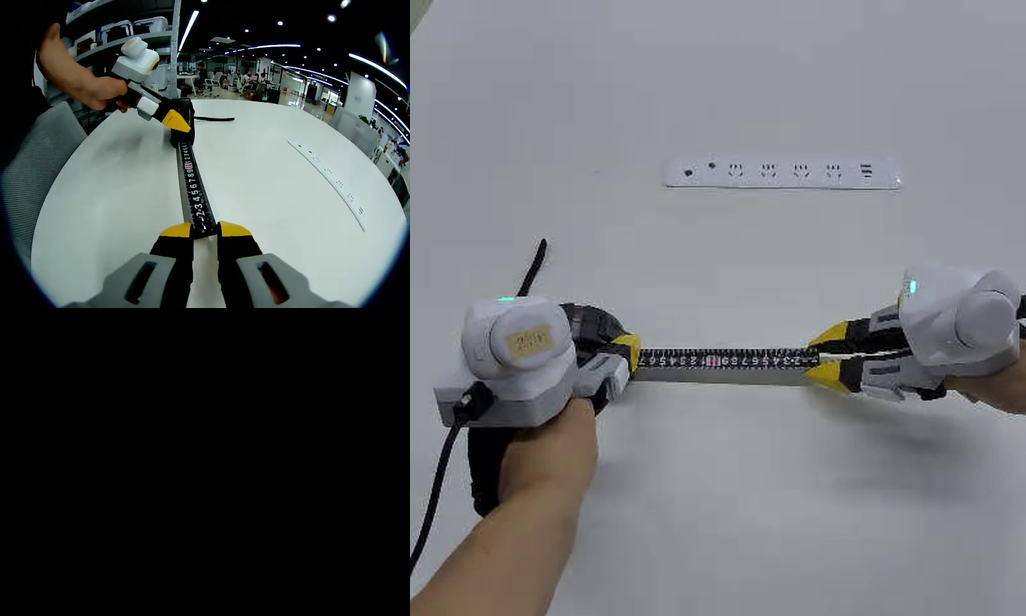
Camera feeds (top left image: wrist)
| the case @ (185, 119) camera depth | 0.23 m |
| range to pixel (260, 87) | 4.03 m |
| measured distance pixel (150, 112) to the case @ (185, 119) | 0.06 m |
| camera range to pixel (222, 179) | 0.20 m |
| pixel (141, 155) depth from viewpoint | 0.24 m |
